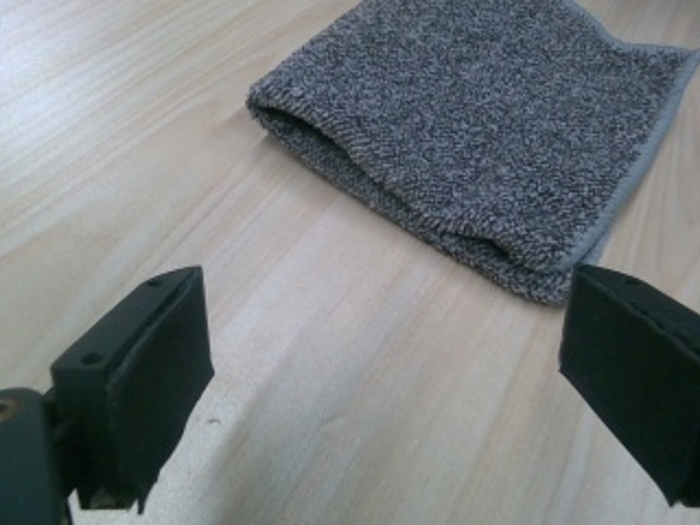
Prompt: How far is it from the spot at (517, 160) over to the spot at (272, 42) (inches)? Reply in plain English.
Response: Straight line: 5.0 inches.

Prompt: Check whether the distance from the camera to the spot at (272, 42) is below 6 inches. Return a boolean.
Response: False

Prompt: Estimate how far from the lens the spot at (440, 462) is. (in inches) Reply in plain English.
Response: The spot at (440, 462) sits about 5.2 inches away.

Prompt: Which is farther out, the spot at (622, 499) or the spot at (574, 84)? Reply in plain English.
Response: The spot at (574, 84) is more distant.

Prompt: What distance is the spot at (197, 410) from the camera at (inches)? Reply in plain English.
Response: The camera is 5.1 inches from the spot at (197, 410).

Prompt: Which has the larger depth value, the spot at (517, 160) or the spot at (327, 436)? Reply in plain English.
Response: Farther: the spot at (517, 160)

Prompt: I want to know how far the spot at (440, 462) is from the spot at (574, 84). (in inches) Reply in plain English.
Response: Roughly 6.4 inches in a straight line.

